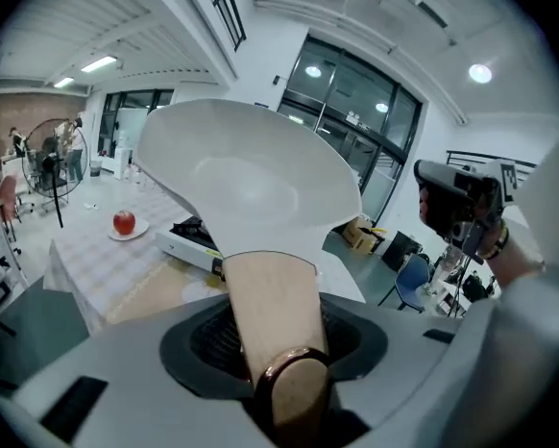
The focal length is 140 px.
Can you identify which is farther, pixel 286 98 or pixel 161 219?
pixel 286 98

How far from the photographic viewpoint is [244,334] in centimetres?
7.0

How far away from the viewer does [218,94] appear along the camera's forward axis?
2.39 m

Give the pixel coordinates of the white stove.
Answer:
(187, 243)

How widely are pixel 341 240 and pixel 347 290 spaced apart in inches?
127.65

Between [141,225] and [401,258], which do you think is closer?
[141,225]

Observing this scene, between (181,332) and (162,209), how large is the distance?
800 millimetres

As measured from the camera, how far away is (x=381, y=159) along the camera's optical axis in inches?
133.51

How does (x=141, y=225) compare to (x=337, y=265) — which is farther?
(x=337, y=265)

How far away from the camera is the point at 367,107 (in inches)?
113.89

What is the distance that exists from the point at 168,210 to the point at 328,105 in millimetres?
3975

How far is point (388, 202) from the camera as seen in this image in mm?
3704

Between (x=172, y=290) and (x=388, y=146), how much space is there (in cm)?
493.1

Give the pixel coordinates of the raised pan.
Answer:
(245,186)

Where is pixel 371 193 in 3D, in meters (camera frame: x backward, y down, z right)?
(-3.726, -0.854, 2.611)

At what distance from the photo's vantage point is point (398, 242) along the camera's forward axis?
3282 mm

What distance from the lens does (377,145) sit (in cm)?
322.7

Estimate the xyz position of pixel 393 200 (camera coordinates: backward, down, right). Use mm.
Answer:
(-3542, -663, 3247)

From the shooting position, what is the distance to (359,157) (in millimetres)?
3369
